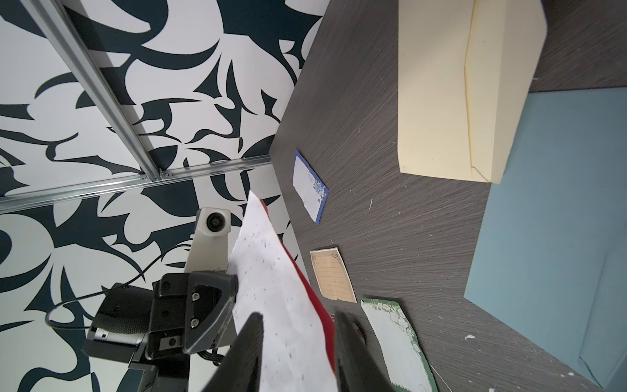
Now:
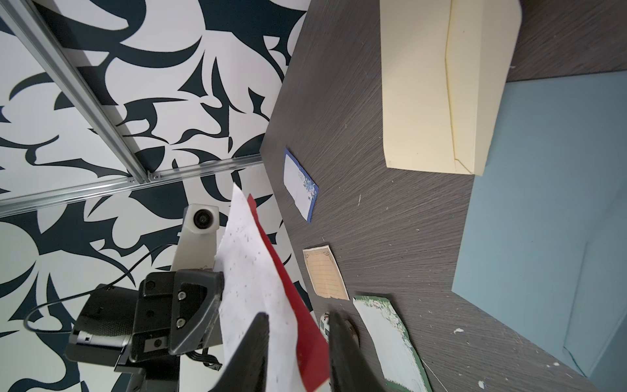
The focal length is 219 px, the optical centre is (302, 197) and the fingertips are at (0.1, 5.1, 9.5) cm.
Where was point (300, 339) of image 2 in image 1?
[326, 340]
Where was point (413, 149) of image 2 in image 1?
[429, 155]
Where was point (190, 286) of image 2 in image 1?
[204, 288]
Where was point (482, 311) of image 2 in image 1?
[495, 319]
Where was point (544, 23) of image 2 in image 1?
[568, 36]
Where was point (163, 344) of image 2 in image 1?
[177, 343]
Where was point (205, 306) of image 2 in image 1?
[219, 307]
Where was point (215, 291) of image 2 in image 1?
[229, 293]
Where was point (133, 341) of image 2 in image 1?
[149, 339]
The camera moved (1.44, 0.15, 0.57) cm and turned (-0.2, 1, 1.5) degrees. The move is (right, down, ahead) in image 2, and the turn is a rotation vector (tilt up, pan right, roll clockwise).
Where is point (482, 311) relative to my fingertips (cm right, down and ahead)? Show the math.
Same point in image 1: (495, 319)
Lens distortion: small
Without the rotation = (495, 319) rotated by (0.2, -1, -1.5) degrees = (491, 311)
Disparity in x = 491 - 482 = 9 px, too small to triangulate
Depth by eye ≈ 24.6 cm
Right of the camera ≈ 20.3 cm
Down from the camera ≈ 11.9 cm
From the fingertips = (right, down, depth) - fingertips = (20.3, 11.9, 24.6) - (0.1, 5.1, 9.5) = (20.2, 6.8, 15.1) cm
Between the fingers? no
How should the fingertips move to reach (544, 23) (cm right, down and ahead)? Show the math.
Same point in image 1: (568, 36)
Lens distortion: small
Without the rotation = (568, 36) rotated by (0.2, -1, -1.5) degrees = (555, 31)
Disparity in x = 555 - 544 = 11 px
Pixels from centre = 555 - 302 = 253 px
Depth = (focal length · move right - pixels from centre · move ahead) / disparity = (219 · 1.44 - 253 · 0.57) / 11 = (315.36 - 144.21) / 11 = 171.15 / 11 = 15.6 cm
Right of the camera ≈ 17.3 cm
Down from the camera ≈ -11.6 cm
From the fingertips = (right, down, depth) - fingertips = (17.3, -11.6, 15.6) - (0.1, 5.1, 9.5) = (17.2, -16.7, 6.1) cm
Between the fingers? no
